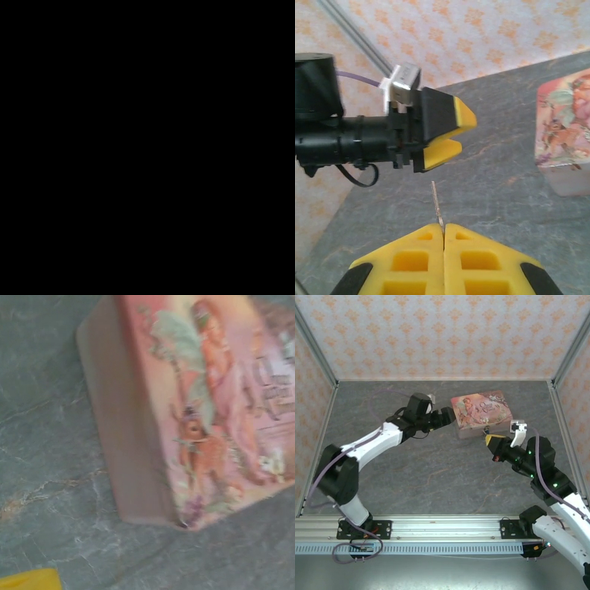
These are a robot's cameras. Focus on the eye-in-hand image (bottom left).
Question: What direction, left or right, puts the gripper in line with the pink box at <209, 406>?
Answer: right

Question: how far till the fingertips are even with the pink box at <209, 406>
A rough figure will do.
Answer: approx. 14 centimetres

